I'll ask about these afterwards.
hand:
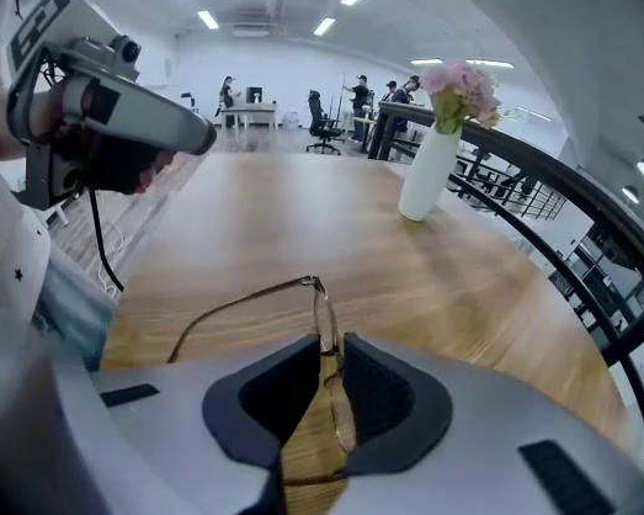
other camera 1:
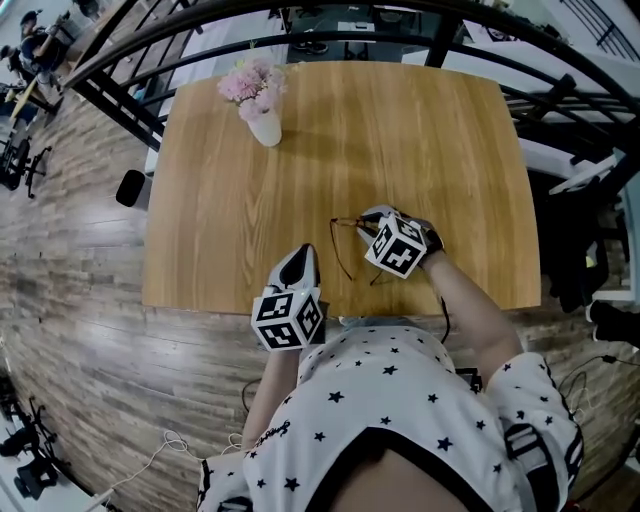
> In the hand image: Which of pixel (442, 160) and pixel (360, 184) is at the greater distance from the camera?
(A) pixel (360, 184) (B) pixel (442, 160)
A
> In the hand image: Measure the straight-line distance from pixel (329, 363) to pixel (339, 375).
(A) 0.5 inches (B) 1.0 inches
A
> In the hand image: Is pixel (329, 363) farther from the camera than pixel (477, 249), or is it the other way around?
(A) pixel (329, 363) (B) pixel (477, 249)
B
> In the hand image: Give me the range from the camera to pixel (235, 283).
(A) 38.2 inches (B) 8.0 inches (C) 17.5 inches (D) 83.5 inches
B
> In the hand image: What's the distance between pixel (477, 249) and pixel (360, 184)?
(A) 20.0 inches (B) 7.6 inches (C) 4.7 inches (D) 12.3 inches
D
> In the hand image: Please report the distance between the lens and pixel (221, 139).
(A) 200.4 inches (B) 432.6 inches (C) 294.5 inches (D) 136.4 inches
D
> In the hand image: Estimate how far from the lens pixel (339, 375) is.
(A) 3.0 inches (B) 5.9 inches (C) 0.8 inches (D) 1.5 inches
B
